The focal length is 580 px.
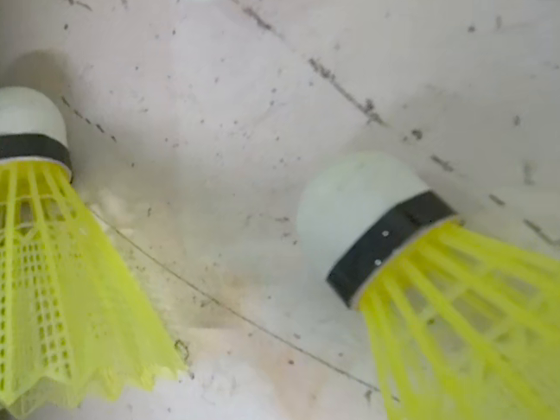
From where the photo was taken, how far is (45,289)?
110 millimetres

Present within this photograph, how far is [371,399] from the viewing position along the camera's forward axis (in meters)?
0.14

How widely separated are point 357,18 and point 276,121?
0.03 m

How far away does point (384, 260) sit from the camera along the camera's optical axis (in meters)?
0.11

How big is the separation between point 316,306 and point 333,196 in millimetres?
31

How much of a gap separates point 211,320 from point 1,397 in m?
0.06

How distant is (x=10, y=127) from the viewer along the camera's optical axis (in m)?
0.13

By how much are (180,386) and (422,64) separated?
9.2 centimetres

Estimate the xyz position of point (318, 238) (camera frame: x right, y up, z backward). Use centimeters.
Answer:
(0.6, -0.5, -12.0)

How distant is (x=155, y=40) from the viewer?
14.4cm

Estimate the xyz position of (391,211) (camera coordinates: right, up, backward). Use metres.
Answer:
(0.019, 0.000, -0.111)

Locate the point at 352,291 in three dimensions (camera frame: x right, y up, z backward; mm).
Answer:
(12, -14, -112)

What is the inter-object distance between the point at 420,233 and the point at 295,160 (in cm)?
3.7

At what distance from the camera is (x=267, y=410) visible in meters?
0.14

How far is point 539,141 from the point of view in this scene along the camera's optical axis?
12.3 centimetres

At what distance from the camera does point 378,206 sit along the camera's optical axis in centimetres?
11.2

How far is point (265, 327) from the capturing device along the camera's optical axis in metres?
0.14
